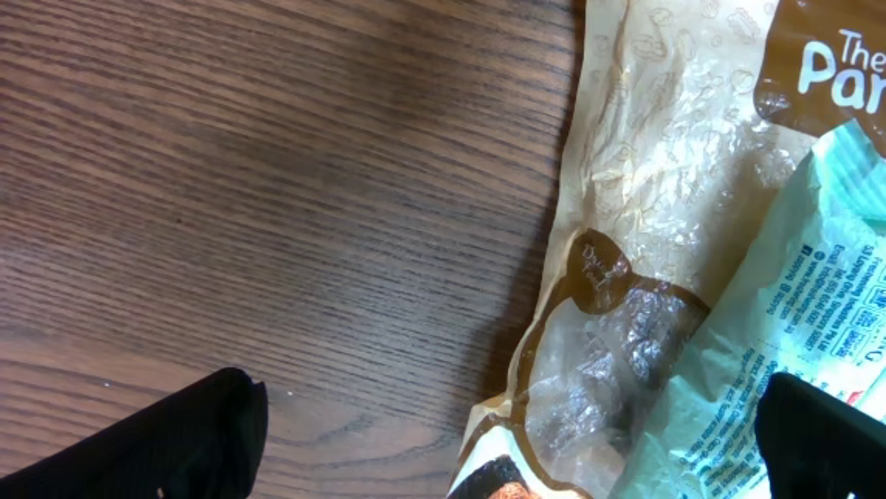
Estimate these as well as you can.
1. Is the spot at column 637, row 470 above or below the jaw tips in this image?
Below.
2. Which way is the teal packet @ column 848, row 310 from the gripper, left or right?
Right.
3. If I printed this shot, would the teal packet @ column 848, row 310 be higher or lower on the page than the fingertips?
Higher.
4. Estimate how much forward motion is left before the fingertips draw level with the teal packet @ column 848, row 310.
0.7 cm.
